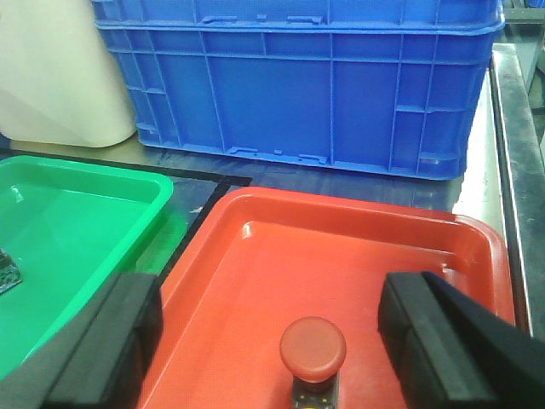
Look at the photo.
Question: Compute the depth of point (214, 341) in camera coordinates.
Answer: 13.1in

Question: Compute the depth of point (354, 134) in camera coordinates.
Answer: 18.0in

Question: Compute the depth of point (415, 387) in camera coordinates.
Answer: 3.4in

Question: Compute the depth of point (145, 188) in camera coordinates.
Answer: 18.5in

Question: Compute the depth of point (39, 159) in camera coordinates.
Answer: 20.6in

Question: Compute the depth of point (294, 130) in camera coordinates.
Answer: 19.0in

